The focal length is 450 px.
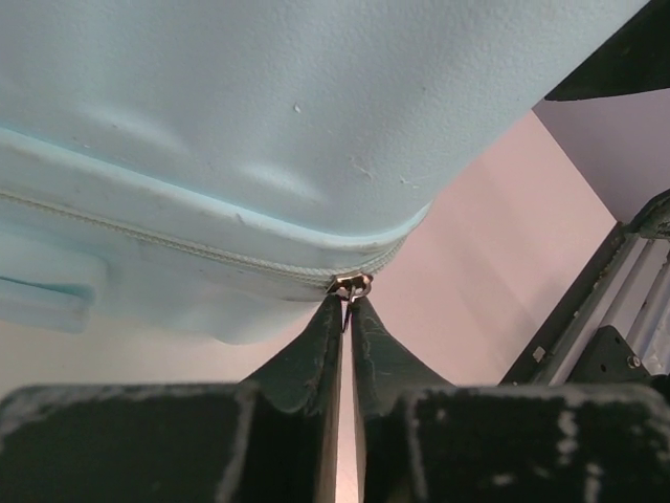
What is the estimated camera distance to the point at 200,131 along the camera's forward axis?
87 mm

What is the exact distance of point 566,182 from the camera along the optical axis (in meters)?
0.47

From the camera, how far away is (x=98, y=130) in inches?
3.48

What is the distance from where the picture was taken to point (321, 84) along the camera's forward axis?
0.252ft

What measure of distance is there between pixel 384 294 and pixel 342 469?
7.92 inches

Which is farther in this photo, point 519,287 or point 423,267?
point 519,287

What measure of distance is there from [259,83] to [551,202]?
0.43 metres

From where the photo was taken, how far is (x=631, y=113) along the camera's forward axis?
0.49 meters

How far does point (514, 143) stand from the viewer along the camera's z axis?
0.45m

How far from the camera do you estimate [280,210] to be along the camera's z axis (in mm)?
106

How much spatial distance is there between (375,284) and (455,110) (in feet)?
0.74

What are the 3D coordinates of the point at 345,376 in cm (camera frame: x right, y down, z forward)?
(0.2, 2.5, 8.9)

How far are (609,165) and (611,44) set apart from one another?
45.8 centimetres

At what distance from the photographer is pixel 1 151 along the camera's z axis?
9.1cm

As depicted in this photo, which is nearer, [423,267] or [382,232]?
[382,232]

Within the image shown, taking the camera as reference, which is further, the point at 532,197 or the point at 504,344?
the point at 532,197

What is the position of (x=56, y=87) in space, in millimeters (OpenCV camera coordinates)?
(-49, -29, 81)

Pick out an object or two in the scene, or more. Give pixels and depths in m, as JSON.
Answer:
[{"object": "zipper track", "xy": [166, 243], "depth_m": 0.117}]
